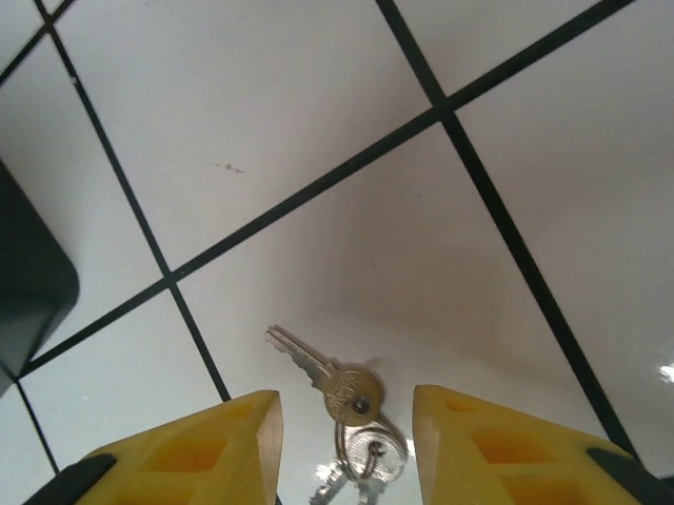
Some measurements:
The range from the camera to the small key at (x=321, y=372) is 12.1 cm.
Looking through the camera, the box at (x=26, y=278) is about 14.6 cm away.
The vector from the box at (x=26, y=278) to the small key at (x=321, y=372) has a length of 11.1 cm.
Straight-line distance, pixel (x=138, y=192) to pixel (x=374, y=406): 10.2 cm.
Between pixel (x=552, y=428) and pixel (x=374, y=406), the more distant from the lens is pixel (x=374, y=406).
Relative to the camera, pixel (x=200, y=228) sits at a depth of 13.1 cm.
